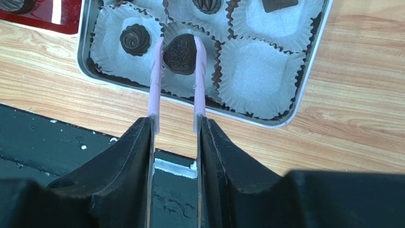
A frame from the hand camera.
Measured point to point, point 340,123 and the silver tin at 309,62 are 9.0 cm apart.
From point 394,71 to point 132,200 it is 26.7 cm.
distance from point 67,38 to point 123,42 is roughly 7.4 cm
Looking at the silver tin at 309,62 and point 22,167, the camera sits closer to the silver tin at 309,62.
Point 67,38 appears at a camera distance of 29.4 cm.
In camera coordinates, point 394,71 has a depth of 27.1 cm.
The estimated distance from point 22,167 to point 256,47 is 28.7 cm.
